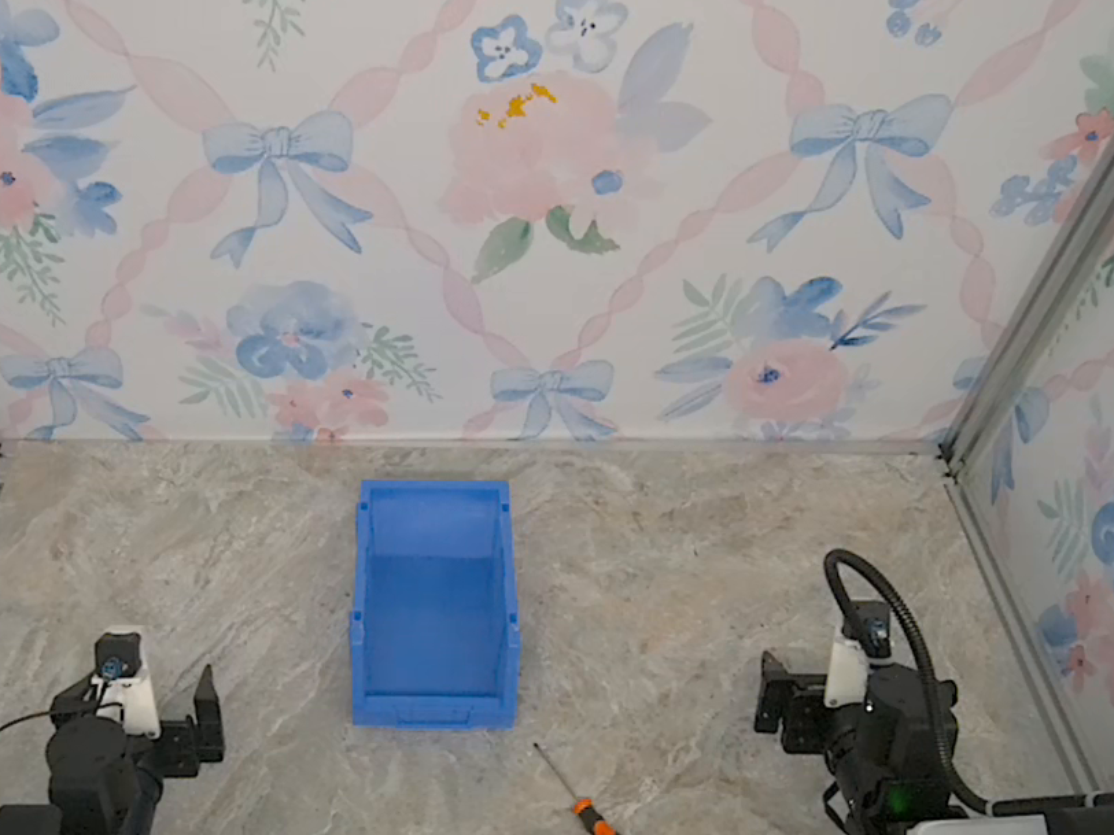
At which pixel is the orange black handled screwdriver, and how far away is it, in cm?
(597, 827), 91.6 cm
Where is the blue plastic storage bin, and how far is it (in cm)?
(434, 635), 108.6 cm
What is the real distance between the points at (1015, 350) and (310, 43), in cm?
81.1
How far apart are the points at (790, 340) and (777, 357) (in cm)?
2.8
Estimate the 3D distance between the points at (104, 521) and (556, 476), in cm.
52.0
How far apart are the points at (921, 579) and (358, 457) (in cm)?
64.1
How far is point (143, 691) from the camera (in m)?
0.817
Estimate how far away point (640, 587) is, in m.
1.102
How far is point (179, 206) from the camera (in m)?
1.018
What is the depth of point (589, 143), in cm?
97.3
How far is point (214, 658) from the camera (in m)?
1.041
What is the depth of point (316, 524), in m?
1.150
